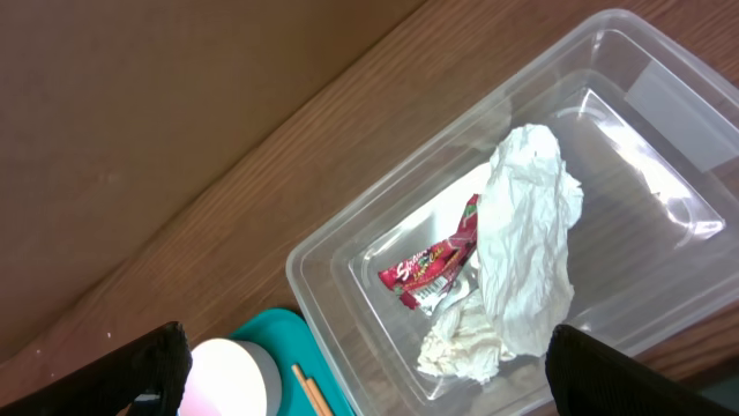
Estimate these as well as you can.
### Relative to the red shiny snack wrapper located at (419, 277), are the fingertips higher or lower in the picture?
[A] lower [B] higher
[A] lower

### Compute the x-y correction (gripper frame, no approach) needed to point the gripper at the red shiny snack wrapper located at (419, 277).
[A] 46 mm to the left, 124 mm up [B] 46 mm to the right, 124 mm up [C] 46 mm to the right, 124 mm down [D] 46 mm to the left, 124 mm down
[C] 46 mm to the right, 124 mm down

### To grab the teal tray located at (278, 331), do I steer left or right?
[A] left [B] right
[A] left

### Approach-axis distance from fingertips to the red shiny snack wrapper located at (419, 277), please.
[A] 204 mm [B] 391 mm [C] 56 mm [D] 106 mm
[A] 204 mm

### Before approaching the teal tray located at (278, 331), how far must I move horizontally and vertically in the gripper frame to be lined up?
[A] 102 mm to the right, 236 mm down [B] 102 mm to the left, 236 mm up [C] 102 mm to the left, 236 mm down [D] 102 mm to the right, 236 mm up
[C] 102 mm to the left, 236 mm down

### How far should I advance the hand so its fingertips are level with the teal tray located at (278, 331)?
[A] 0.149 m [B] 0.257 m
[B] 0.257 m

